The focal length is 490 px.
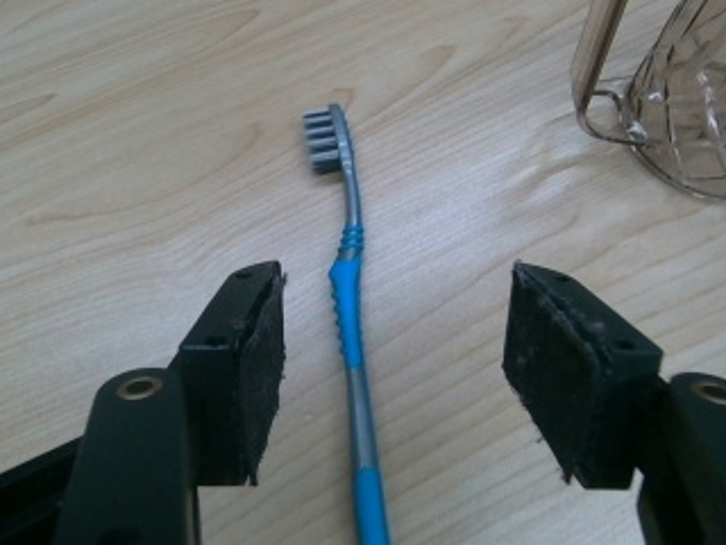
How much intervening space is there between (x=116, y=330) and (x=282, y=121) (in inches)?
4.11

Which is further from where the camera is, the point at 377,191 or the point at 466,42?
the point at 466,42

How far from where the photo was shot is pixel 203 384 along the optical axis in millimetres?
72

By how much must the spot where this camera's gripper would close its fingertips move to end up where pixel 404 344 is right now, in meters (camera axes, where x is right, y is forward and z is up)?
(0.007, 0.057, -0.018)

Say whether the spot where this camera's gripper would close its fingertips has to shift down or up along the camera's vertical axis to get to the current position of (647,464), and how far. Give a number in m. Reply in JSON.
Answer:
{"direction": "down", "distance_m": 0.021}

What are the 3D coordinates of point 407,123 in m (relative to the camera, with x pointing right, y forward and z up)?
(0.018, 0.203, 0.061)

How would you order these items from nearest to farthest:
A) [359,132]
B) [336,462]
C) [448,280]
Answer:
[336,462] → [448,280] → [359,132]

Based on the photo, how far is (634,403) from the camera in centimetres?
7.3

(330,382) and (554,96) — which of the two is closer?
(330,382)

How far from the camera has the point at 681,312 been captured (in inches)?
6.84

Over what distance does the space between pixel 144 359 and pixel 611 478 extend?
146 mm

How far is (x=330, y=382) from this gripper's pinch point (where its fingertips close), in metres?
0.063

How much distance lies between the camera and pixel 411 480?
154 mm

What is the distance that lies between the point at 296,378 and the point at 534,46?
17.5cm

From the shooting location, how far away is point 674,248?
182mm

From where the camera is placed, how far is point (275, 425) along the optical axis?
160 mm

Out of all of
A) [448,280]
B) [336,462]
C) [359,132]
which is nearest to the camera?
[336,462]

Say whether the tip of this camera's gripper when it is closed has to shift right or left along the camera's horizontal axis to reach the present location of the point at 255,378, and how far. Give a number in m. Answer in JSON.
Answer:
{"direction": "left", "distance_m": 0.025}

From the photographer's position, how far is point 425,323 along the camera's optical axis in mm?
172

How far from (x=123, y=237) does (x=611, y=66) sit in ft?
0.699

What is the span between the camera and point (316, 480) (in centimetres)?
15.4

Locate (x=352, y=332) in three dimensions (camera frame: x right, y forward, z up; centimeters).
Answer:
(-0.3, 15.9, -1.9)

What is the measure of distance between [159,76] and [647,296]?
0.215 meters

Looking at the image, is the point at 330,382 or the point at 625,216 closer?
the point at 330,382

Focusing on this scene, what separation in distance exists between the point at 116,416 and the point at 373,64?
191 millimetres

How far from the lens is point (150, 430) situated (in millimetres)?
60

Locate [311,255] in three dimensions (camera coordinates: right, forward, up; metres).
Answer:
(-0.019, 0.182, 0.006)
